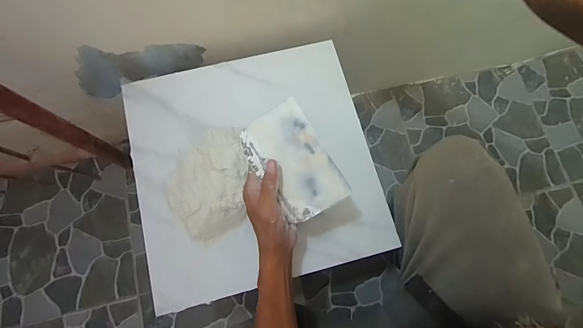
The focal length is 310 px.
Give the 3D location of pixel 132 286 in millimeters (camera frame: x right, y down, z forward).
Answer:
(-380, 293, 749)

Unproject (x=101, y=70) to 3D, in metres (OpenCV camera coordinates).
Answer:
(-0.345, -0.171, 0.570)

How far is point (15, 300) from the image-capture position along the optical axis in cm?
70.8

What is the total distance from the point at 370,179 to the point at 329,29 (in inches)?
11.88

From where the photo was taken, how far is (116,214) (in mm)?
790

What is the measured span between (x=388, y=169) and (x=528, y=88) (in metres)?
0.512

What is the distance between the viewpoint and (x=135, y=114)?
0.537 meters

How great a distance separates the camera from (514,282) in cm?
39.8

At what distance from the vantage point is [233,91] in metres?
0.554

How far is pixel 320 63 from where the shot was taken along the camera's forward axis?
54.8 cm

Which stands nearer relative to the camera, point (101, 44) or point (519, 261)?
point (519, 261)

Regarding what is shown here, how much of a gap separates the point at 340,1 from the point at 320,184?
0.351 metres

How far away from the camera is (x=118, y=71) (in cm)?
58.5

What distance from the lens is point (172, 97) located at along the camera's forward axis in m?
0.548

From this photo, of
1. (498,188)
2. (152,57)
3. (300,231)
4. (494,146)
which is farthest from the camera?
(494,146)

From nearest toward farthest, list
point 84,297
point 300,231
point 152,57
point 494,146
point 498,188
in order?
point 498,188, point 300,231, point 152,57, point 84,297, point 494,146

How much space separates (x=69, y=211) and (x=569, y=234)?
1.290 metres

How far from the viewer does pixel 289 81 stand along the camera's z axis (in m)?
0.547

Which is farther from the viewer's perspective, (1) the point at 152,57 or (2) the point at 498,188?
(1) the point at 152,57

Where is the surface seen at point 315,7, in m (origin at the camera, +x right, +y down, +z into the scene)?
(0.041, -0.272, 0.545)

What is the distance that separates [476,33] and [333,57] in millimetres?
624

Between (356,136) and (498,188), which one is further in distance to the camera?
(356,136)

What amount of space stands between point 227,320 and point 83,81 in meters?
0.589
